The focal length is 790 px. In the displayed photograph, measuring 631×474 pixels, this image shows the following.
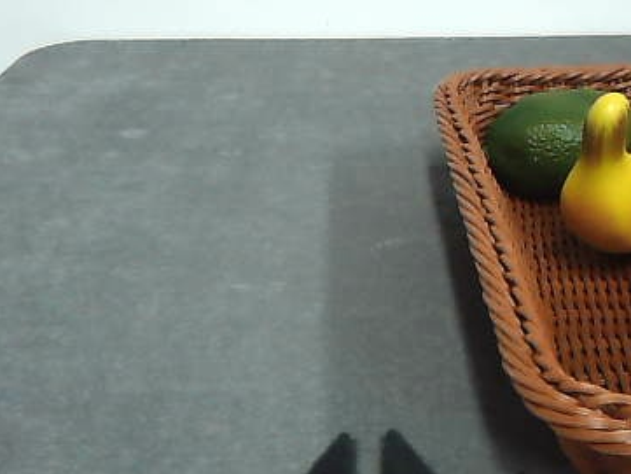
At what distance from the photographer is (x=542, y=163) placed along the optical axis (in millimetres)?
396

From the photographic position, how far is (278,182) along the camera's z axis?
1.556 feet

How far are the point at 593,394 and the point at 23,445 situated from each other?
0.203 m

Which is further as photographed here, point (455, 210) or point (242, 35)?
point (242, 35)

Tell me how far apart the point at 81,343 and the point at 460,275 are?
17.6 cm

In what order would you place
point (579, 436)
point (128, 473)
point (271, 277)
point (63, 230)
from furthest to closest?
point (63, 230) → point (271, 277) → point (128, 473) → point (579, 436)

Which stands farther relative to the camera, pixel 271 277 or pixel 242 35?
pixel 242 35

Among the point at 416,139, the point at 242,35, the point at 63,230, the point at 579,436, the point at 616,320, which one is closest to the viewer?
the point at 579,436

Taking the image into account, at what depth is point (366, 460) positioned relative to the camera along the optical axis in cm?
28.0

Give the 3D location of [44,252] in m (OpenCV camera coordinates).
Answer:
(-0.136, 0.008, 0.413)

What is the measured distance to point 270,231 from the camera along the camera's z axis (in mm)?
424

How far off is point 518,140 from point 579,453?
0.195 meters

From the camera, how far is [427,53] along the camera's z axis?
0.687 meters

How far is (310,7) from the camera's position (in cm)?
70.7

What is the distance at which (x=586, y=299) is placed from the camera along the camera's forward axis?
341 millimetres

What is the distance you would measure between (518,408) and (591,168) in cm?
9.9

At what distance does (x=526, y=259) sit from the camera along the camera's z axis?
36.8 centimetres

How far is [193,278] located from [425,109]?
10.10 inches

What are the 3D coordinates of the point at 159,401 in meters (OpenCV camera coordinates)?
(-0.060, 0.064, 0.313)

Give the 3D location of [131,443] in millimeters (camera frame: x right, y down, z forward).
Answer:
(-67, 75, 293)

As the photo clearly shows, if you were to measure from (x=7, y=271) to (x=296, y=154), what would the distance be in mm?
190

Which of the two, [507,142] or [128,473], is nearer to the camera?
[128,473]

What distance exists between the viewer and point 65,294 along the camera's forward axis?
379mm
